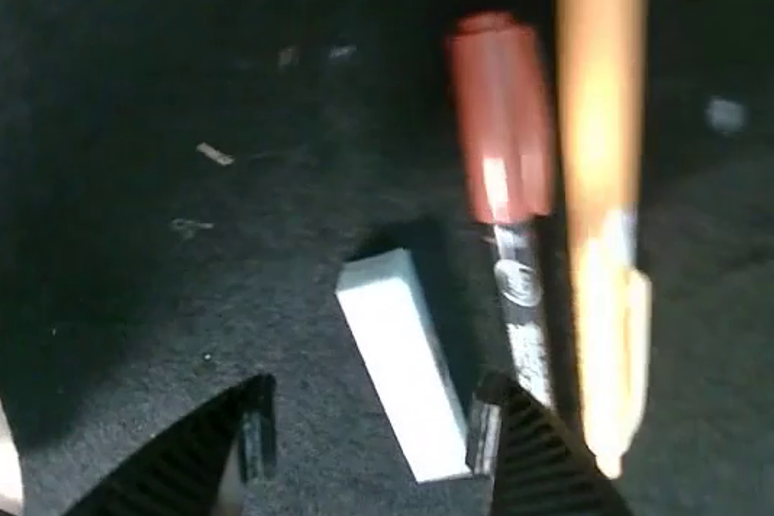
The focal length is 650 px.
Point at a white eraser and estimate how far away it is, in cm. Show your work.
Position in the image: (379, 290)
Edges: (373, 380), (442, 357)
Size in the image = √((442 - 373)² + (380 - 357)²) = 73 px
True size ≈ 1.9 cm
Distance = focal length × true size / size in the image = 650 × 1.9 / 73 = 16.9 cm
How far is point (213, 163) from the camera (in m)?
0.156
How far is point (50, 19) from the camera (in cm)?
14.4
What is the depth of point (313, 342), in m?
0.178
